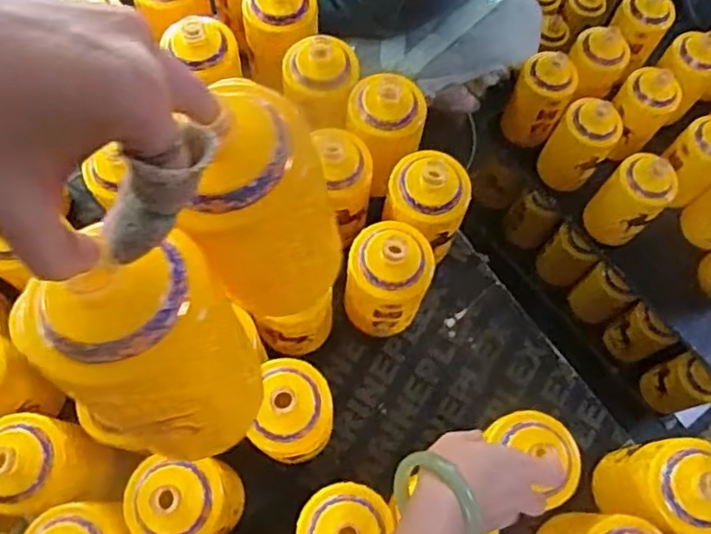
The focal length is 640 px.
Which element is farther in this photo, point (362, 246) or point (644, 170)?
point (644, 170)

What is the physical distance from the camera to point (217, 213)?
0.310m

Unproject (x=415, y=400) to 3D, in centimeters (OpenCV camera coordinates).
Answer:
(7.1, 15.7, 76.1)

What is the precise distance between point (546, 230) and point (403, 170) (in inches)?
23.18

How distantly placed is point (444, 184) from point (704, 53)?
0.658 m

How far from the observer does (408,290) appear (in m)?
0.641

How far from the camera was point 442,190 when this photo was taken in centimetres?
66.3

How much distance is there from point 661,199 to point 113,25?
913 mm

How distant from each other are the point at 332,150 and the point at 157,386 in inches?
16.36

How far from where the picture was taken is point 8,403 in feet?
2.010

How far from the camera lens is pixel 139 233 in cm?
25.6

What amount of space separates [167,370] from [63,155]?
10.9cm

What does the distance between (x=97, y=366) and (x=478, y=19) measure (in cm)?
96.9

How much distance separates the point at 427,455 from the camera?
46.5 cm

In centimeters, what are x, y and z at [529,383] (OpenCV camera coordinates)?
(20.8, 13.9, 76.7)

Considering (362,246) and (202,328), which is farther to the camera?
(362,246)

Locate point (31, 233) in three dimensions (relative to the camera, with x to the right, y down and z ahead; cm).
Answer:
(-11.8, -1.2, 23.3)

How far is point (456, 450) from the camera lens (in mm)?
480

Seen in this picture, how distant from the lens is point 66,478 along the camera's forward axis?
0.591 meters

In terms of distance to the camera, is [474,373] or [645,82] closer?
[474,373]

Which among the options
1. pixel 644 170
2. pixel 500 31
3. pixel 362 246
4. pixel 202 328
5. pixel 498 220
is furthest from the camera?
pixel 498 220

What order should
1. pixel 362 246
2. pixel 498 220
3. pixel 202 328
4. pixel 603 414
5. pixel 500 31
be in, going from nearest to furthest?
pixel 202 328 → pixel 362 246 → pixel 603 414 → pixel 500 31 → pixel 498 220

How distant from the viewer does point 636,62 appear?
1118mm
